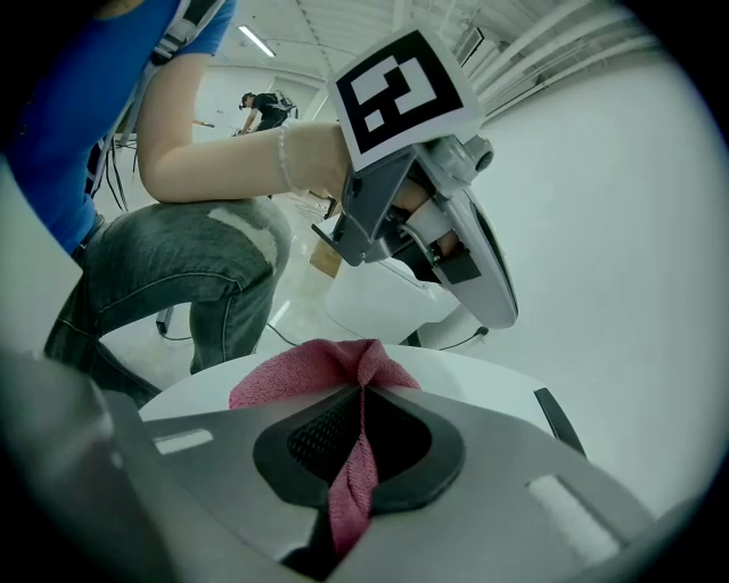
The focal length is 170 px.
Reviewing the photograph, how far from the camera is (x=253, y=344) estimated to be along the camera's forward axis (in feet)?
0.935

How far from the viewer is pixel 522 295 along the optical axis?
1.709ft

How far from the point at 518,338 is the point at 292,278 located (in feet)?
3.468

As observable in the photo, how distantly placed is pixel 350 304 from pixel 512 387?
0.645 meters

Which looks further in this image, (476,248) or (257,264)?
(257,264)

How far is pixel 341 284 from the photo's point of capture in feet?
2.512

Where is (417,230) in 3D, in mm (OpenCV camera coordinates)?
(31, -38, 97)

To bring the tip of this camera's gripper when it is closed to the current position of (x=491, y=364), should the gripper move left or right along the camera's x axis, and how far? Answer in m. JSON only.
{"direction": "right", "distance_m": 0.209}

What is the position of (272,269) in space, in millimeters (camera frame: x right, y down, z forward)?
(-114, -30, 196)

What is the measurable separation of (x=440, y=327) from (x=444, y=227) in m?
0.897

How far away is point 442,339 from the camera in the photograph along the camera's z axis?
81.6 centimetres

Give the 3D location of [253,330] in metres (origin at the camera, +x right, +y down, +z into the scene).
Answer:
(-0.191, 0.063, 0.260)

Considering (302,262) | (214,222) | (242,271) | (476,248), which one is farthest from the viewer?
(302,262)

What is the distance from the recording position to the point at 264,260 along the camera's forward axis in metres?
0.179

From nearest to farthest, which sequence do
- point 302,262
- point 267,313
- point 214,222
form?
point 214,222, point 267,313, point 302,262

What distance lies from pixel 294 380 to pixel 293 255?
3.614 ft

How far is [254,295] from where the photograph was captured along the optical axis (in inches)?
7.85

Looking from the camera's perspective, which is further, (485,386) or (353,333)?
(353,333)

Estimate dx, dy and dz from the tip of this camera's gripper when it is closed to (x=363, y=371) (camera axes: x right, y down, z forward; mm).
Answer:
(6, 0, 4)

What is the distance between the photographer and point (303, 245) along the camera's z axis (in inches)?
48.82

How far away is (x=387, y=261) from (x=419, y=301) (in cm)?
22.0

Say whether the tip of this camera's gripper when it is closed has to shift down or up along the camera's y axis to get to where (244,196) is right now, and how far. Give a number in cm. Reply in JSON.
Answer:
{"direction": "up", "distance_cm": 14.5}

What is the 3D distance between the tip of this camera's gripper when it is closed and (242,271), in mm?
163

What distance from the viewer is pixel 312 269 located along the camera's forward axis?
1.064 m

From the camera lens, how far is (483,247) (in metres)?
0.083

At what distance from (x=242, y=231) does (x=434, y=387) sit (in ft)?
0.823

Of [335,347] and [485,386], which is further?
[485,386]
